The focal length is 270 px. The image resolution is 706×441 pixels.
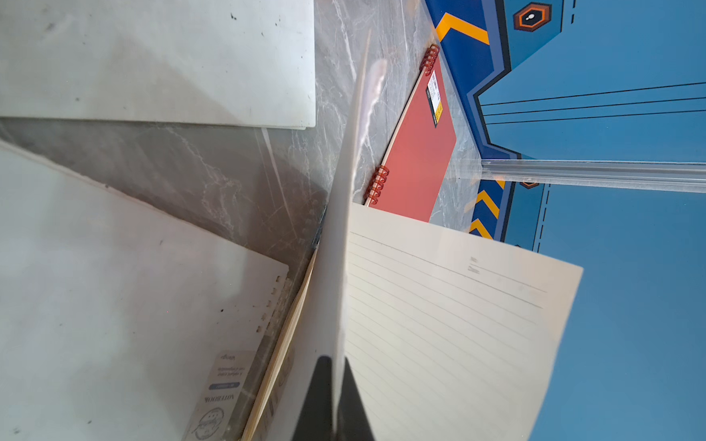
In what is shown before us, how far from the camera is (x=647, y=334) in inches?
23.21

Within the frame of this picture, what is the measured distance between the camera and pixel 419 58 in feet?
1.234

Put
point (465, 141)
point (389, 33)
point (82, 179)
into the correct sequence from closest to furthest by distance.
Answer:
1. point (82, 179)
2. point (389, 33)
3. point (465, 141)

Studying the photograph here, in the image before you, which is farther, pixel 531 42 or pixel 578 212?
pixel 578 212

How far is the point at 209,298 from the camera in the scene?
0.566 feet

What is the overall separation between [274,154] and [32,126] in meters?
0.124

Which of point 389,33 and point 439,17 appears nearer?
point 389,33

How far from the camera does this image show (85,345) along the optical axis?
0.403 feet

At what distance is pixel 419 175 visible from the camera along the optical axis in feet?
1.371

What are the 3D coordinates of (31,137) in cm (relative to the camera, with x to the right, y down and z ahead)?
(-13.4, -3.2, 10.1)

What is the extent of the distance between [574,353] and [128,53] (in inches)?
33.85

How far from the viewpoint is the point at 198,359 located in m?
0.172

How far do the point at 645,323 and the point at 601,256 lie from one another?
5.47 inches

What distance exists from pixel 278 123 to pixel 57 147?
0.118 m

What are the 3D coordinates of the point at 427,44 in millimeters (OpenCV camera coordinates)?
(103, -233, 387)

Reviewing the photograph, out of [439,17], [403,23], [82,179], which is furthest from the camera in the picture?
[439,17]

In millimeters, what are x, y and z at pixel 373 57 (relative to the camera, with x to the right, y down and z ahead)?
(20, -163, 287)

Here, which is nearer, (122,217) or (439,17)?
(122,217)

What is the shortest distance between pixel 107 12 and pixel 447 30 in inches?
18.32

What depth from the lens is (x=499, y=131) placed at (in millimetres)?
666

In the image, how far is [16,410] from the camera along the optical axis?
0.107 m

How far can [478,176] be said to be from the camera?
72.3 centimetres

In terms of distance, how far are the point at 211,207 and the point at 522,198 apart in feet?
2.666
